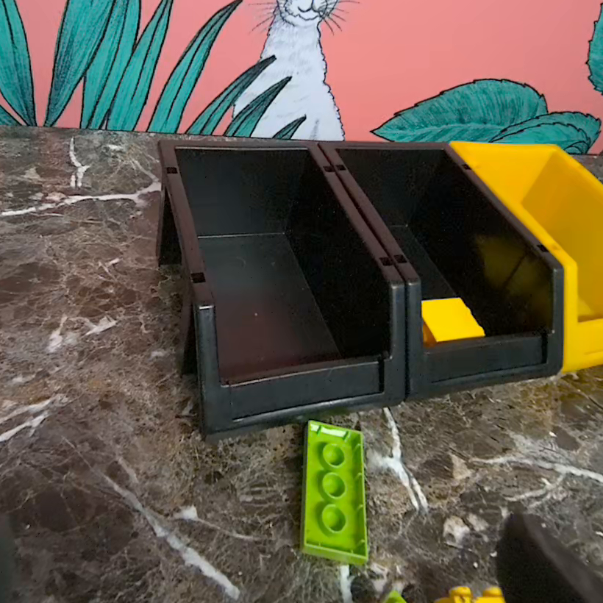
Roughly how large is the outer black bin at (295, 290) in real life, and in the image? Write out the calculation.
Actual span ≈ 17.8 cm
Edges: (257, 143), (309, 411)
Apparent span = √((309 − 257)² + (411 − 143)²) = 273 px
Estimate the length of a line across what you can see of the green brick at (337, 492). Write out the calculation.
Actual span ≈ 3.3 cm
Edges: (303, 494), (364, 492)
Apparent span = √((364 − 303)² + (494 − 492)²) = 61 px
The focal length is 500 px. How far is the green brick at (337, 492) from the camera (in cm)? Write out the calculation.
Depth = focal length × actual span / apparent span = 500 × 3.3 / 61 = 27.0 cm
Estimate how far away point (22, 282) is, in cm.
33.5
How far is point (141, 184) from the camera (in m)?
0.43
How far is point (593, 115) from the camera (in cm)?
65.7
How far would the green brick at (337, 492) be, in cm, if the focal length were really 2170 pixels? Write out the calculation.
Depth = focal length × actual span / apparent span = 2170 × 3.3 / 61 = 117.4 cm
